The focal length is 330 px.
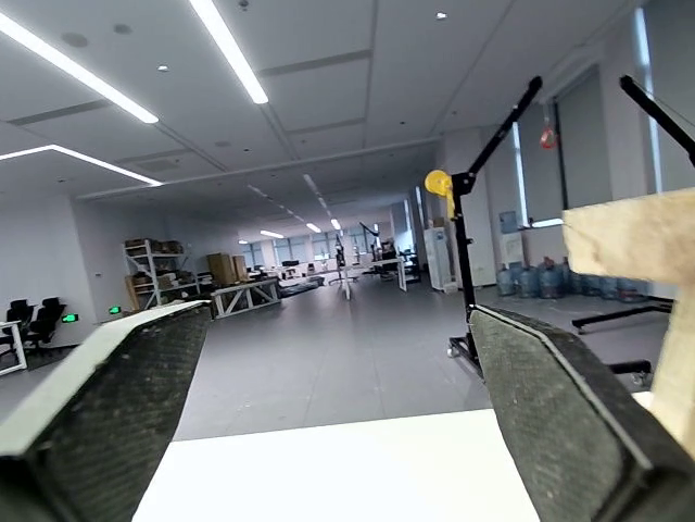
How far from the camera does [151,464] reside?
6.7 centimetres

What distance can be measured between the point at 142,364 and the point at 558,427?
3.11 inches

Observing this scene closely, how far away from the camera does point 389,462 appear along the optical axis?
0.368 meters

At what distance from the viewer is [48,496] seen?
1.78 inches

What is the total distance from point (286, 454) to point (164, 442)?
389 millimetres

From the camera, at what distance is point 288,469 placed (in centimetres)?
38.5

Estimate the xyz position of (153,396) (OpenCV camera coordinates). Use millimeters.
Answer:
(-40, 23, 68)

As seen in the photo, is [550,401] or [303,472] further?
[303,472]

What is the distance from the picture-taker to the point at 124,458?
0.059 metres

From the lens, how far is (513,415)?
0.244 feet

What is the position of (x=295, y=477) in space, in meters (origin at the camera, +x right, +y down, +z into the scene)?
(-0.057, 0.215, 0.368)

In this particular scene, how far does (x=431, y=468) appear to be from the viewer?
0.349 meters

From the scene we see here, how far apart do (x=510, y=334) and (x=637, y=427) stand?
0.100ft

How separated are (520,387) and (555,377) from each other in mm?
12

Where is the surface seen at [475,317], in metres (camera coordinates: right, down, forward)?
(0.037, 0.009, 0.096)

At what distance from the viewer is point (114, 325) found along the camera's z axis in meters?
0.067

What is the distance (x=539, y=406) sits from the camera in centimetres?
6.5

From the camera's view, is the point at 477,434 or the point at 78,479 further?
the point at 477,434

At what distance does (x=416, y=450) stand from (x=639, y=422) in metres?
0.377

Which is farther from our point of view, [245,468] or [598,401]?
[245,468]

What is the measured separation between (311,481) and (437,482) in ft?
0.438
